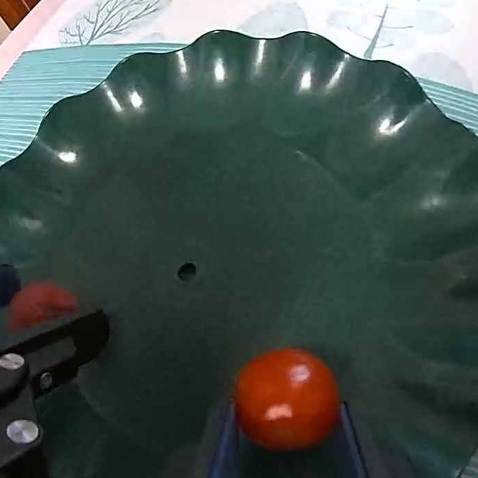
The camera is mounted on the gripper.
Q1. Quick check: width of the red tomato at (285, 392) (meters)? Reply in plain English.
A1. About 0.028 m.

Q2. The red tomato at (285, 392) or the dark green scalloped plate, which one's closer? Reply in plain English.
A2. It looks like the red tomato is nearer.

